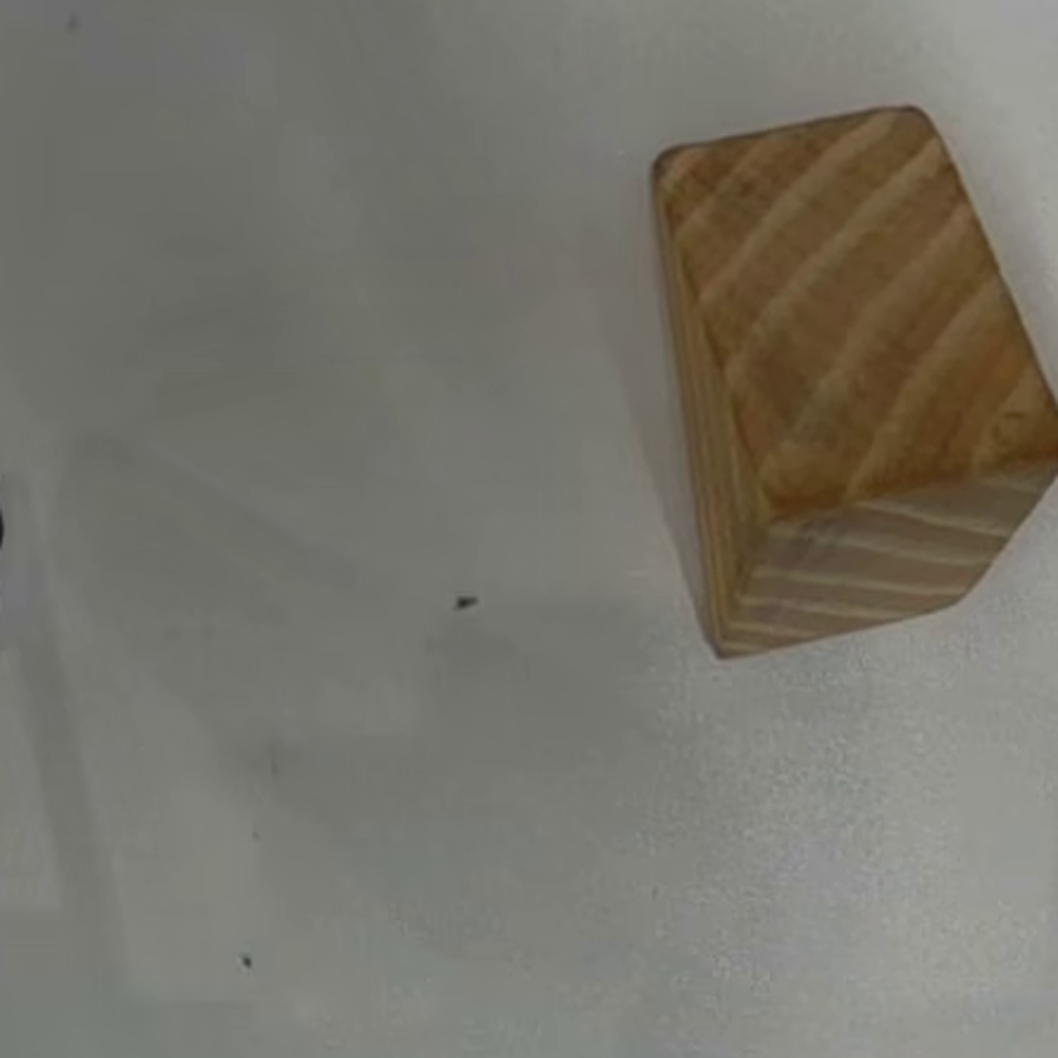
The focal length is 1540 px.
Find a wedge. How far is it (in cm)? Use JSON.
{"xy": [859, 370], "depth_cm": 12.3}
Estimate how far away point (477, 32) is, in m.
0.126
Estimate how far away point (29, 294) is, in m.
0.128
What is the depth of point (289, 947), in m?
0.155
